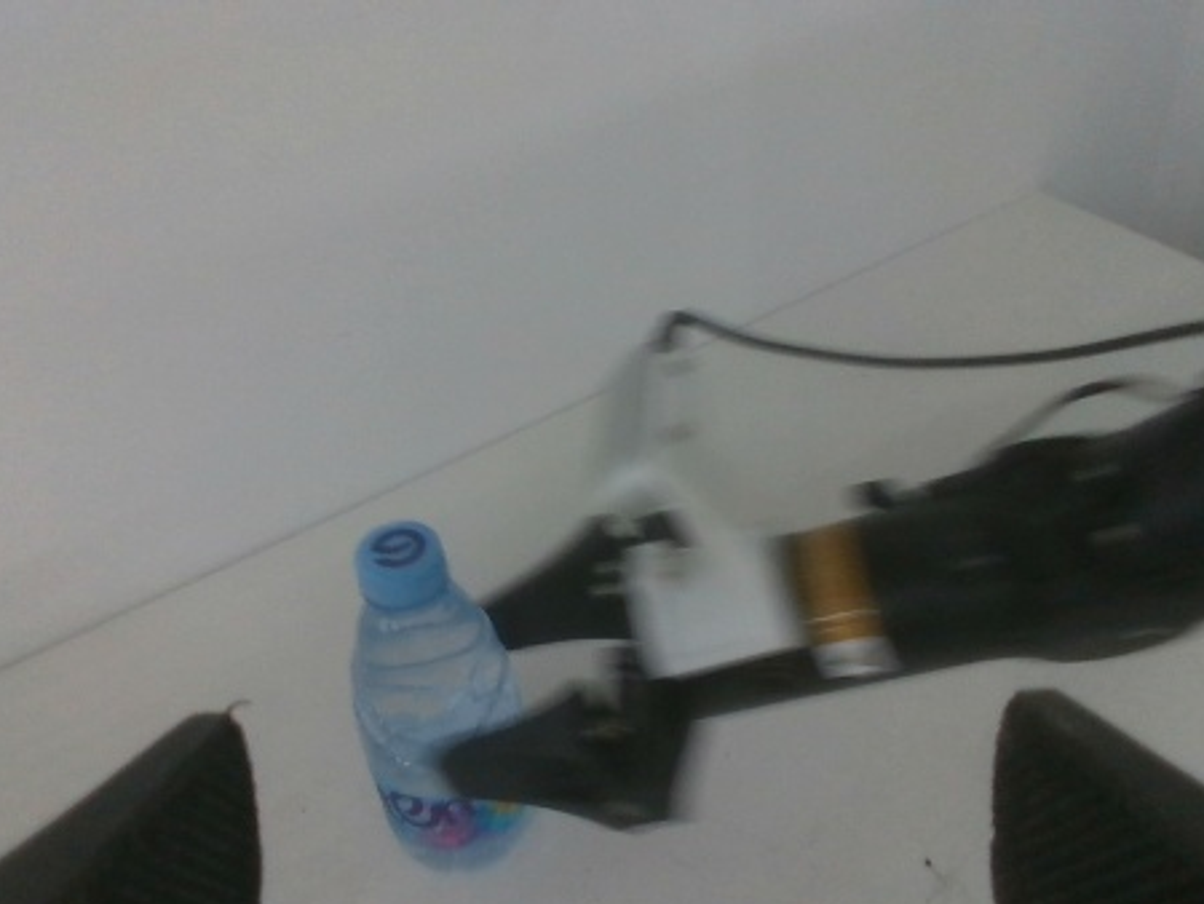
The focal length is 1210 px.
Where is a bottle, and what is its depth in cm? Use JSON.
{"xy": [429, 702], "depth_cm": 43.4}
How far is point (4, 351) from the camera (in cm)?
54.9
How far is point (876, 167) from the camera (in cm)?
80.9
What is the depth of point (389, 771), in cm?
45.9
